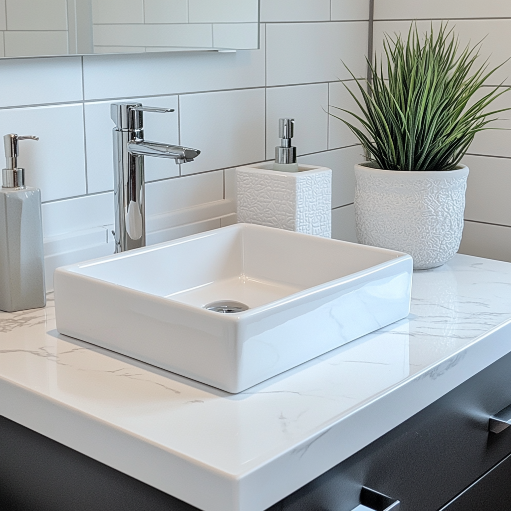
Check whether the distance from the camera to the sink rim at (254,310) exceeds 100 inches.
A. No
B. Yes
A.

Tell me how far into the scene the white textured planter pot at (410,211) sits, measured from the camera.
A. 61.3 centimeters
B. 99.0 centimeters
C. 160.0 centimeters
C.

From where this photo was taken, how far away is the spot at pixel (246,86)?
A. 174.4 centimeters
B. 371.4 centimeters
A.

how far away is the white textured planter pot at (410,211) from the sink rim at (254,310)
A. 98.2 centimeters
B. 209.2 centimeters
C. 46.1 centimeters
C.

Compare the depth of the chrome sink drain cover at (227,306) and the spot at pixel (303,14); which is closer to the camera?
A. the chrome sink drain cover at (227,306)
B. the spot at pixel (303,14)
A.

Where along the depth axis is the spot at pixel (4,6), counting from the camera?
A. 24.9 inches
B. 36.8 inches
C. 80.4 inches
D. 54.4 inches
D.

